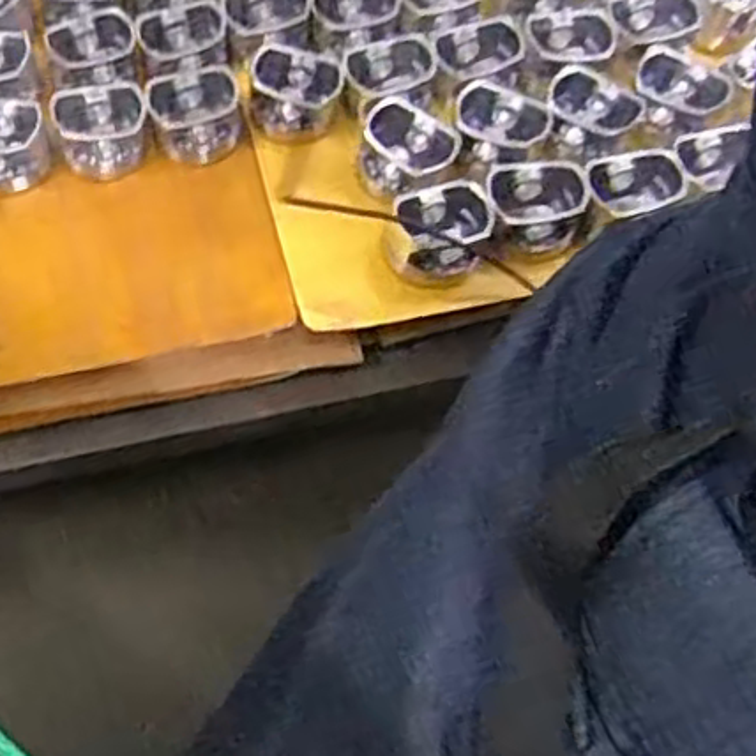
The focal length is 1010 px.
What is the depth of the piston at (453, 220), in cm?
78.3
